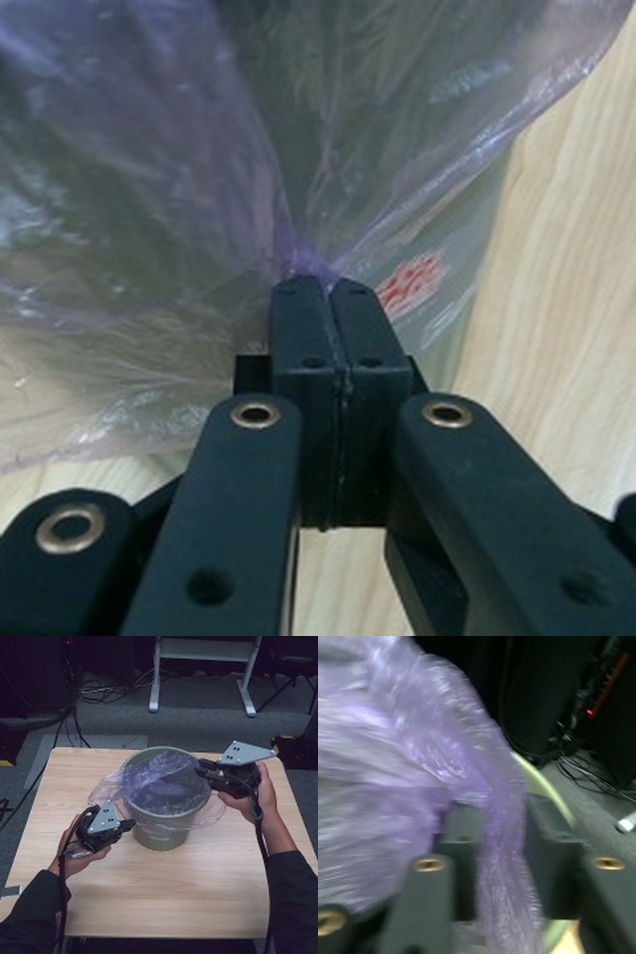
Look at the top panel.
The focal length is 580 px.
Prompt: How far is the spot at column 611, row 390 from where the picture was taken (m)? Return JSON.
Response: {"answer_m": 0.232}

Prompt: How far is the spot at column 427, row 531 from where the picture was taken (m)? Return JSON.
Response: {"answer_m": 0.073}

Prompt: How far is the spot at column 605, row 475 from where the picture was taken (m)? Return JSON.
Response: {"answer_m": 0.211}

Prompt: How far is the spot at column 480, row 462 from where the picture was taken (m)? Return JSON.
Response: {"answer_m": 0.068}

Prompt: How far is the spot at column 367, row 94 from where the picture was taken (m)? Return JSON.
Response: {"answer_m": 0.124}

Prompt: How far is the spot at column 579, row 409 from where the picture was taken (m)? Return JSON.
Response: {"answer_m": 0.229}

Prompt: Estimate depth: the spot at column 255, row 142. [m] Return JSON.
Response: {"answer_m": 0.122}

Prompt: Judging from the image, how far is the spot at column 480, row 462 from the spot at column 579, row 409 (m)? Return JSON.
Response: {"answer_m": 0.181}

